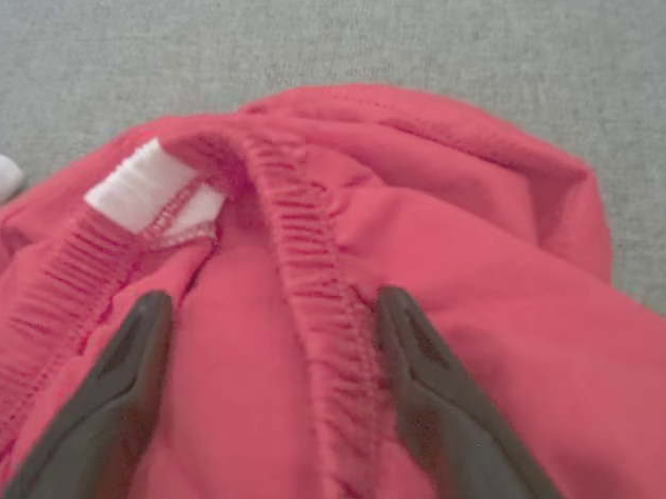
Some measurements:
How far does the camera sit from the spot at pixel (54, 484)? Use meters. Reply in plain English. The spot at pixel (54, 484) is at a depth of 0.059 meters.
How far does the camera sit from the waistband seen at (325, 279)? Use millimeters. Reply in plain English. From where the picture was taken, the waistband seen at (325, 279) is about 98 millimeters away.
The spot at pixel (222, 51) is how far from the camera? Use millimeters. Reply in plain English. The estimated depth of the spot at pixel (222, 51) from the camera is 150 millimeters.
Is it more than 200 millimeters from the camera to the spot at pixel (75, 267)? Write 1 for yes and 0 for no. 0
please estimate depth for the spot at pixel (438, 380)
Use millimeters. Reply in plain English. From where the picture was taken, the spot at pixel (438, 380) is about 81 millimeters away.
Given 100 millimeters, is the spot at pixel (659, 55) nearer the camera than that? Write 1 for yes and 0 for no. 0
